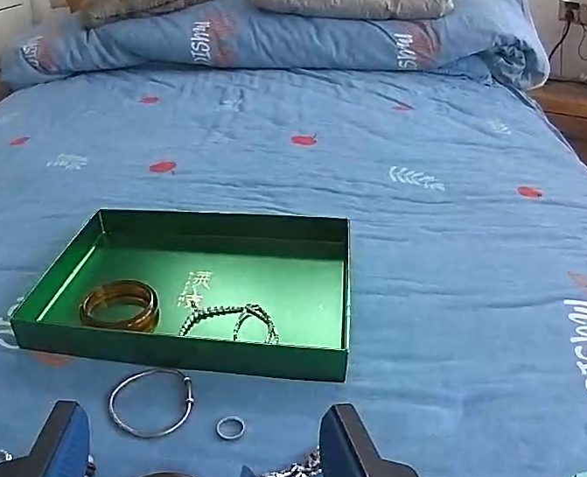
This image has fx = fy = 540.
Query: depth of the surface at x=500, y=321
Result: 19.7 in
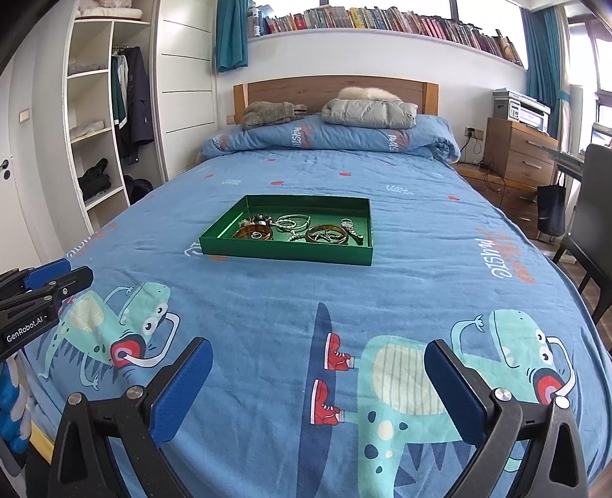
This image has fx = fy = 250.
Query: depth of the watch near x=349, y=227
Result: 18.7 in
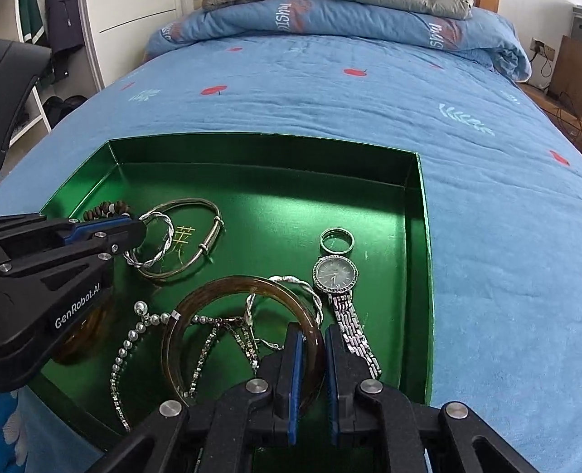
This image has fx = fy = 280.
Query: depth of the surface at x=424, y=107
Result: 13.4 in
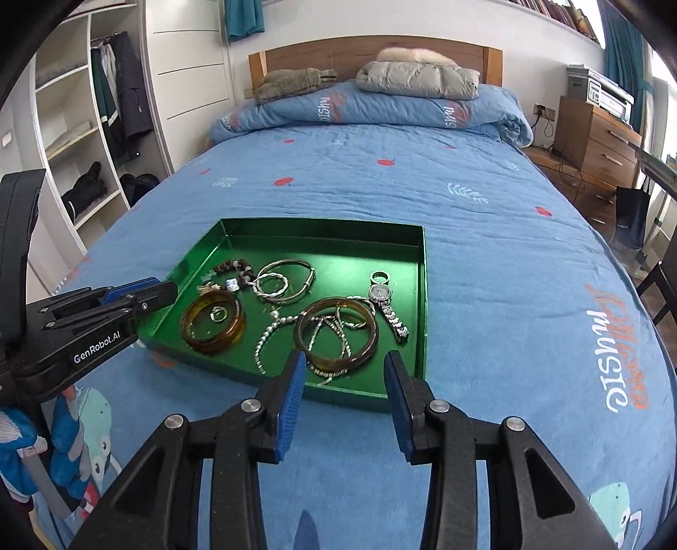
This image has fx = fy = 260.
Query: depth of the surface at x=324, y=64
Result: 44.7 in
